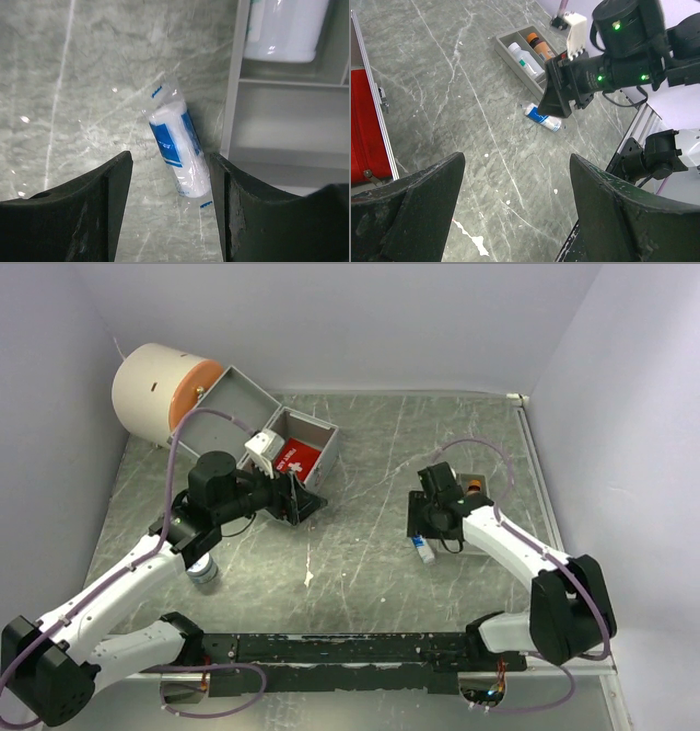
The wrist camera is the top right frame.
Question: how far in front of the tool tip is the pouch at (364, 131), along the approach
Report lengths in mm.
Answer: 110 millimeters

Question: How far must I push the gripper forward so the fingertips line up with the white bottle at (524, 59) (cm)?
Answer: 36.3 centimeters

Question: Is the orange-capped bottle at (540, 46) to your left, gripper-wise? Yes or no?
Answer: no

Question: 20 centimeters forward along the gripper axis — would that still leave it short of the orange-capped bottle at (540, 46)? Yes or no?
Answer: yes

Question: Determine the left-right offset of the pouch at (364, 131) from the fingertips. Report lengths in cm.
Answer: left: 23.0 centimeters

